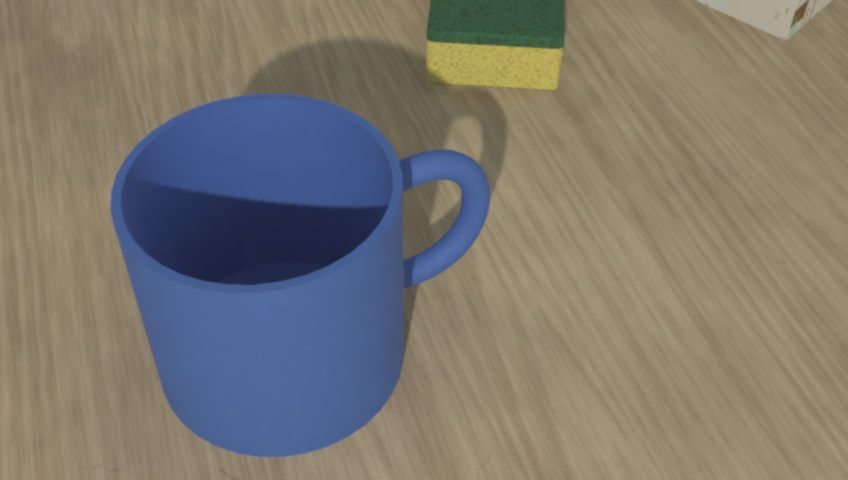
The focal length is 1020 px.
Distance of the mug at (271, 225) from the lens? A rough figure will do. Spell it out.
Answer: three hundred seventy-three millimetres
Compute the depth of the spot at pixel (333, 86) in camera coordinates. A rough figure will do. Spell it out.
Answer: four hundred sixty-nine millimetres
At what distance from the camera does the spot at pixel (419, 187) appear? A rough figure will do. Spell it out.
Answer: four hundred twenty-three millimetres
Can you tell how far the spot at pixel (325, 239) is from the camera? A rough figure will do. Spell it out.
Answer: three hundred seventy-five millimetres
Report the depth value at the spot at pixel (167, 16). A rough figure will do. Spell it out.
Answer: five hundred six millimetres
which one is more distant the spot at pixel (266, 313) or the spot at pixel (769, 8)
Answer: the spot at pixel (769, 8)
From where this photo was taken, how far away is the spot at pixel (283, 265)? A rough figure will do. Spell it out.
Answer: three hundred eighty-six millimetres
